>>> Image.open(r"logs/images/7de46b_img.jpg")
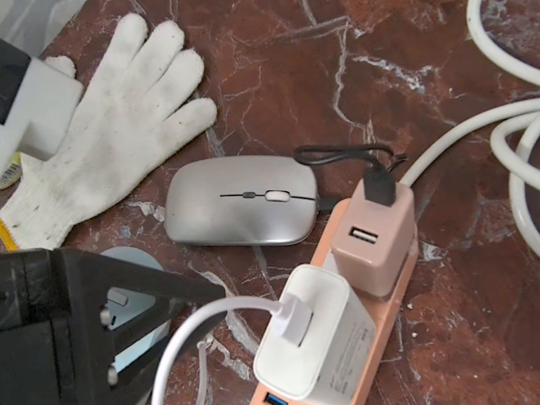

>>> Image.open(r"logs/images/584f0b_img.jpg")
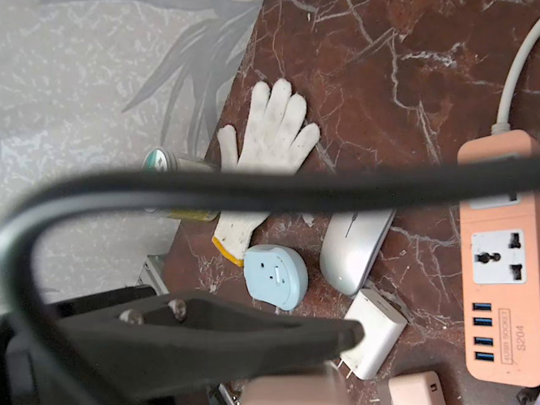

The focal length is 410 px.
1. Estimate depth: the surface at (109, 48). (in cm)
53.8 centimetres
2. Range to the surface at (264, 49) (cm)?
54.3 centimetres
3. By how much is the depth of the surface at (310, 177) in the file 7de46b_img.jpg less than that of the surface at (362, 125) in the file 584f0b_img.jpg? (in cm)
15.2 centimetres
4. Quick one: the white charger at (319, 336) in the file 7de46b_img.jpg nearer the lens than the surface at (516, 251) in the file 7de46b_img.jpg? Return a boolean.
true
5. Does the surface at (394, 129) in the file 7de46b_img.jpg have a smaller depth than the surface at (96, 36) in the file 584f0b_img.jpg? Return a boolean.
true
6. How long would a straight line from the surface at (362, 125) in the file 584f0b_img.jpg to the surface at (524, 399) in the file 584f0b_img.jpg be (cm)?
25.9 centimetres
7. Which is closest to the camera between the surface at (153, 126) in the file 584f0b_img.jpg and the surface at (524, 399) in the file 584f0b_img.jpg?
the surface at (524, 399) in the file 584f0b_img.jpg
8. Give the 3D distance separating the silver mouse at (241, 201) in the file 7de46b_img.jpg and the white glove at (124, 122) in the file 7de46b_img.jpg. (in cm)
13.6 centimetres
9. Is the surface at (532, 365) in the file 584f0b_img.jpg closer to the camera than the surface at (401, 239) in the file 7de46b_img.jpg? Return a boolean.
false
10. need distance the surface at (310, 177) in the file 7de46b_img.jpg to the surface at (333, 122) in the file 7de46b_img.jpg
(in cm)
5.0 centimetres
